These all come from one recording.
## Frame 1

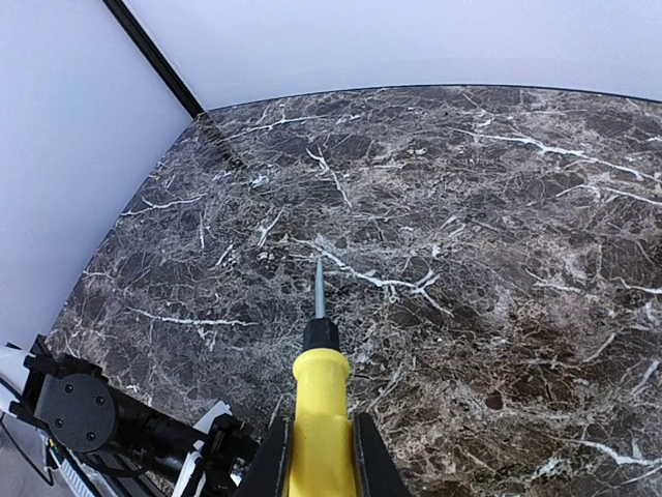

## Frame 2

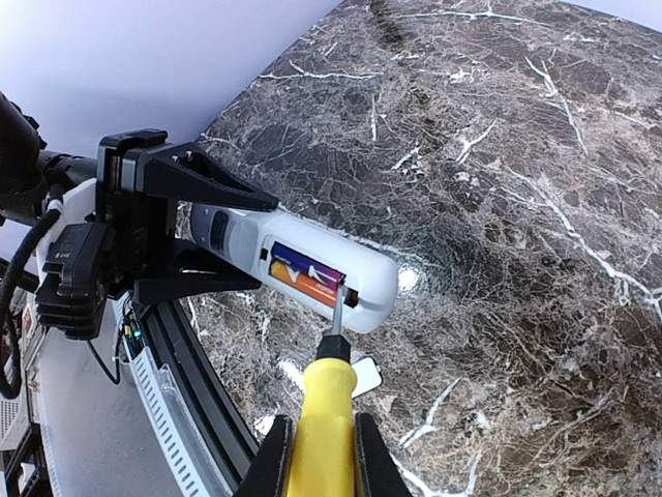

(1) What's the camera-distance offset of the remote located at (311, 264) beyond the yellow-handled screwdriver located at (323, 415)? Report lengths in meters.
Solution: 0.091
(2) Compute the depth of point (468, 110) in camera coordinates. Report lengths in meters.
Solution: 0.359
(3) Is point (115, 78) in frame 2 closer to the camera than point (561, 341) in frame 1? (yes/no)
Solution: No.
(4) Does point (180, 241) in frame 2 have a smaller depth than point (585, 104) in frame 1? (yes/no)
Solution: Yes.
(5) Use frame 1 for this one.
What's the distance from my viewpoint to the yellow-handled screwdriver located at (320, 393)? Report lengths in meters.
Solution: 0.100
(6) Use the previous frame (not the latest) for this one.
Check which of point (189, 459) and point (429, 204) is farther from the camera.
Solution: point (429, 204)
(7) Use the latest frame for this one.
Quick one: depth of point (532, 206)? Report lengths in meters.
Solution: 0.280
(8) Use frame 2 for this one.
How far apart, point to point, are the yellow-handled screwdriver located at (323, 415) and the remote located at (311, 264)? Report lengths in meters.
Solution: 0.099
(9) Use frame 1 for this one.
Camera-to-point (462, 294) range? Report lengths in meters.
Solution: 0.329
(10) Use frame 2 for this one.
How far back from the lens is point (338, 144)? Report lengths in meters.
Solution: 0.434
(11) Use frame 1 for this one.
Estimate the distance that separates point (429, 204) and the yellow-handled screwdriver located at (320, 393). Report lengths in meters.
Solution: 0.346
